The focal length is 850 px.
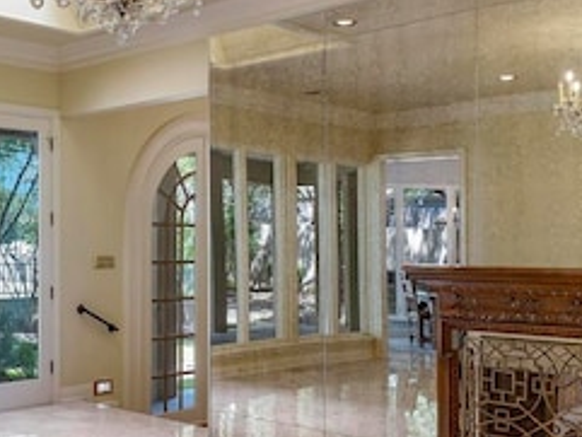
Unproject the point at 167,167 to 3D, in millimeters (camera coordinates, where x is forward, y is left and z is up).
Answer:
(7377, 1091, 447)

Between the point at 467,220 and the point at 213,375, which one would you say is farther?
the point at 213,375

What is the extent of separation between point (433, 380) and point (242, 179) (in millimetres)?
1883

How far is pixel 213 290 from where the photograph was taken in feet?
20.0

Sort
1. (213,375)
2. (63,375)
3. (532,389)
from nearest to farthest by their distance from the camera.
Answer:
(532,389) → (213,375) → (63,375)

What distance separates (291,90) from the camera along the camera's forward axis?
218 inches

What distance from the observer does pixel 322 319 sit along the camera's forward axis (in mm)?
5352

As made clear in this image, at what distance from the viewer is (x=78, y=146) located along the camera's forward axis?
23.5ft

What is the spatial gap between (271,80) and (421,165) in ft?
4.28

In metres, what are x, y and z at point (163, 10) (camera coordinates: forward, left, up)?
(3.24, 0.50, 0.80)

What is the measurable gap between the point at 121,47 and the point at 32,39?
2.52 feet

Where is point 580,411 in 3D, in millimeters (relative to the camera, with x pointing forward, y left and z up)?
(4364, -1342, -925)

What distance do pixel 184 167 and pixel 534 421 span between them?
153 inches

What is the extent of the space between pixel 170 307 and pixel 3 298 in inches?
62.6

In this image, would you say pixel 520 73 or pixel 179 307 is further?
pixel 179 307

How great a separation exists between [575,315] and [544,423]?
1.86 ft

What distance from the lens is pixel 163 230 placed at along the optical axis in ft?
24.7

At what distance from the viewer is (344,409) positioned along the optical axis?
5243 millimetres

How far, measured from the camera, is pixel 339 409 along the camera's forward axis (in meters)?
5.26

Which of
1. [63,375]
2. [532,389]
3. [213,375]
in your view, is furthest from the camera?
[63,375]

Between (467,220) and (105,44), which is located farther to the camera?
(105,44)

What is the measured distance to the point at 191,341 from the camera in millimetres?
7675

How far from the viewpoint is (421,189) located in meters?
4.88
